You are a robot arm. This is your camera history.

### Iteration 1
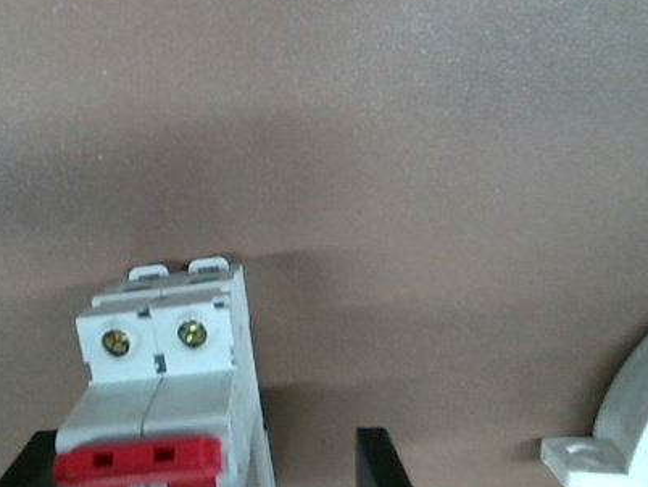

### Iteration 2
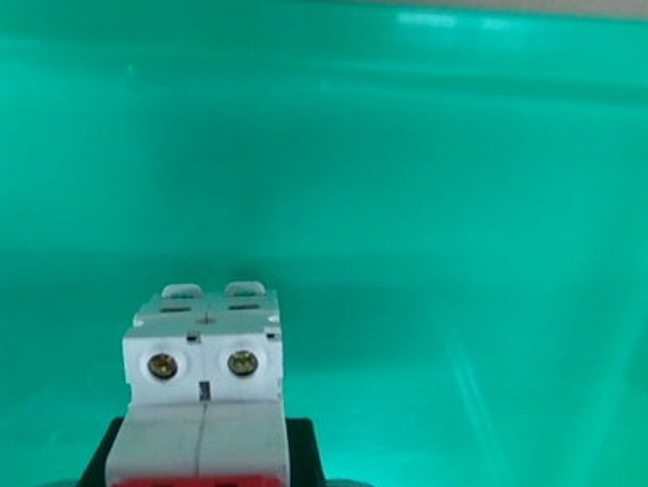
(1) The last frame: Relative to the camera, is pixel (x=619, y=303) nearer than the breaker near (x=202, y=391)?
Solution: no
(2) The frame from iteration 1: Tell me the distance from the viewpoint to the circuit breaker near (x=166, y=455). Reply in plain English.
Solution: It's about 0.120 meters away.
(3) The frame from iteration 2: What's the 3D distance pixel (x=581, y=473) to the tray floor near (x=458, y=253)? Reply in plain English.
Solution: Estimated: 0.099 meters.
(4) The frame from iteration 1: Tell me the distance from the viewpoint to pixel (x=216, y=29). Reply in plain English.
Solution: Pixel (x=216, y=29) sits about 0.167 meters away.
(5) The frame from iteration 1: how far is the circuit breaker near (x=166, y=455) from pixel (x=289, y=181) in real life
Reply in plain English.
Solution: My estimate is 0.085 meters.
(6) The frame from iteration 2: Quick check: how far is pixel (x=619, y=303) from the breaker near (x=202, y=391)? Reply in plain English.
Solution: Estimated: 0.135 meters.
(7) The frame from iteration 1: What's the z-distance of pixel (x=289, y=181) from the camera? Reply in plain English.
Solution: About 0.177 meters from the camera.
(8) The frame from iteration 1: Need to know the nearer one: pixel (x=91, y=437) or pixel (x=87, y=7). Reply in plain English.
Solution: Looks like pixel (x=91, y=437).
